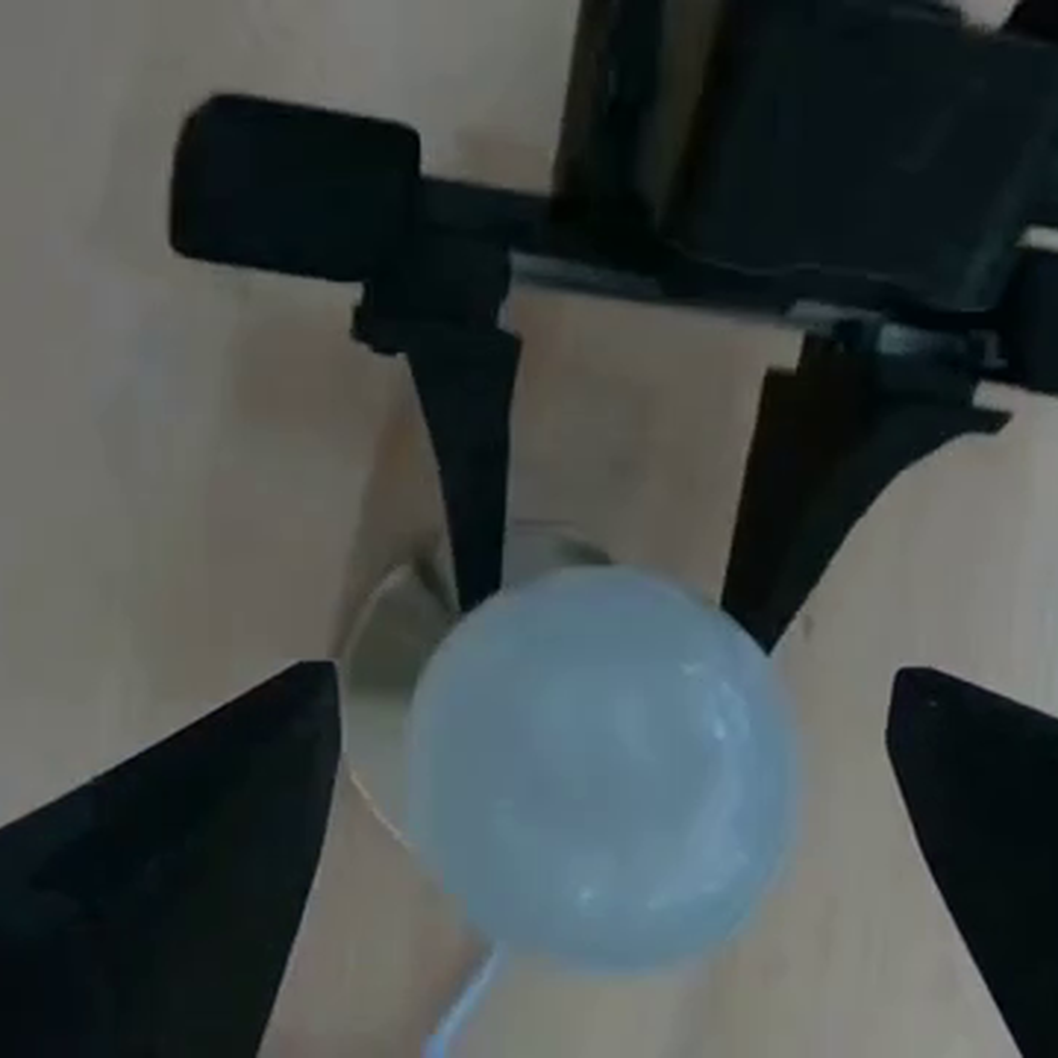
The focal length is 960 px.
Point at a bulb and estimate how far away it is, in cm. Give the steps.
Location: (601, 765)
Edges: (599, 565), (599, 965)
Span in pixels = 965 - 565 = 400 px
Actual span ≈ 5.6 cm
Distance from the camera = focal length · actual span / span in pixels = 960 · 5.6 / 400 = 13.4 cm
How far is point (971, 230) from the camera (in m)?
0.120
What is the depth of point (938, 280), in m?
0.123
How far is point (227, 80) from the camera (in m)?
0.255
